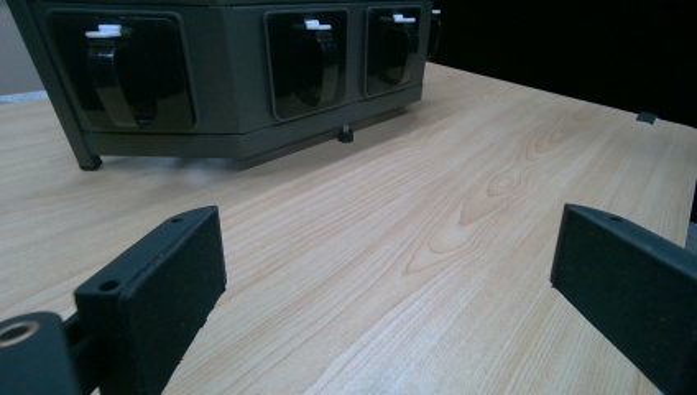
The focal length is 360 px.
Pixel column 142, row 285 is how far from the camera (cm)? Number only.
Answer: 6.2
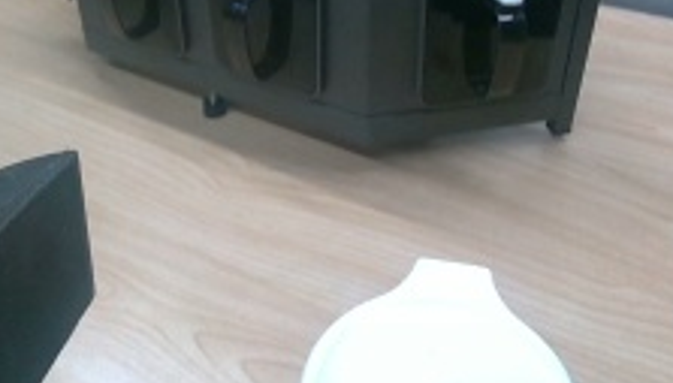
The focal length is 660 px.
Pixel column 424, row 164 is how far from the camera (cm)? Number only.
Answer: 42.2
